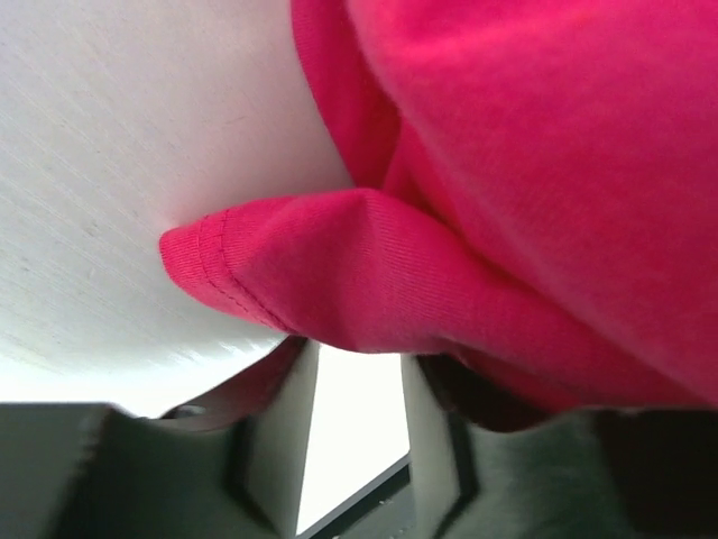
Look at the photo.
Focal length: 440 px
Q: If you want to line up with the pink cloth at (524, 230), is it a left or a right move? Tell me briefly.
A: Right for the pink cloth.
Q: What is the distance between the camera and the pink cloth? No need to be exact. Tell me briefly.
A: Depth: 0.08 m.
